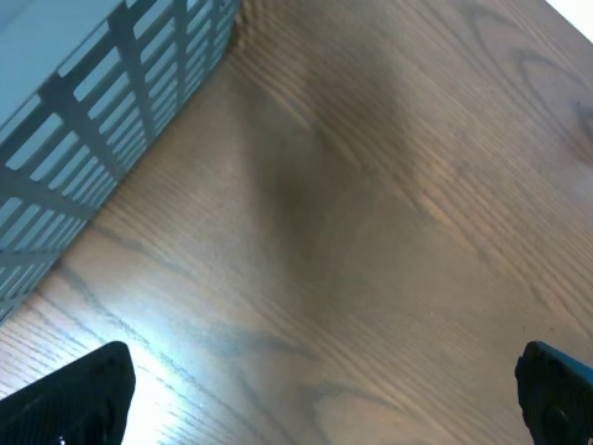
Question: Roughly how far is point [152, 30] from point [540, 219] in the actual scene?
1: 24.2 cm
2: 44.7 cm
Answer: 2

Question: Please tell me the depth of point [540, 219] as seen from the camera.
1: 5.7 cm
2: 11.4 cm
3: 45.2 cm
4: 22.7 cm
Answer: 3

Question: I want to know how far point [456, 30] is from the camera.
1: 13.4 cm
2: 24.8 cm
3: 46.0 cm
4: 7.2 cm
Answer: 3

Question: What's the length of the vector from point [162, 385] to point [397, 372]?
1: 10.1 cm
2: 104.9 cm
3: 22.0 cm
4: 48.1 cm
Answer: 3

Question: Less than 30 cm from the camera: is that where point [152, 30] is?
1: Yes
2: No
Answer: 1

